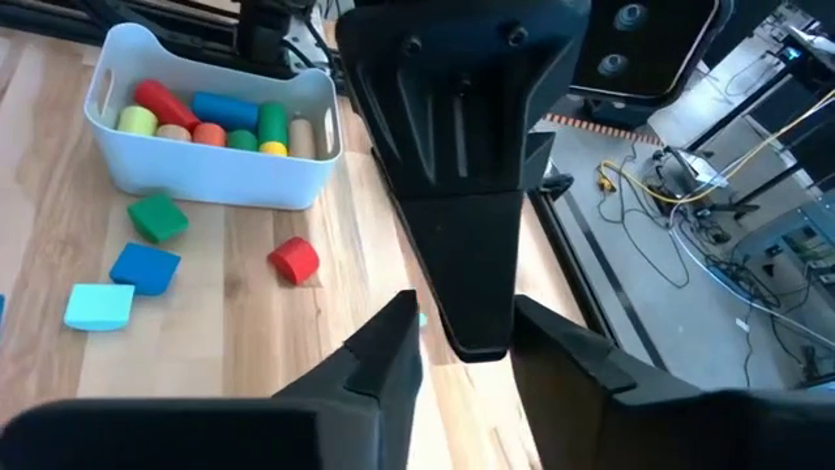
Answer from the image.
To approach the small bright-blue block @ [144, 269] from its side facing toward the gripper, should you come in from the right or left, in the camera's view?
right
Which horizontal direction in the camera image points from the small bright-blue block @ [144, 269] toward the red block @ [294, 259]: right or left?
right
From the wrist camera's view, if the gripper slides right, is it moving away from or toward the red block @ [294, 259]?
away from
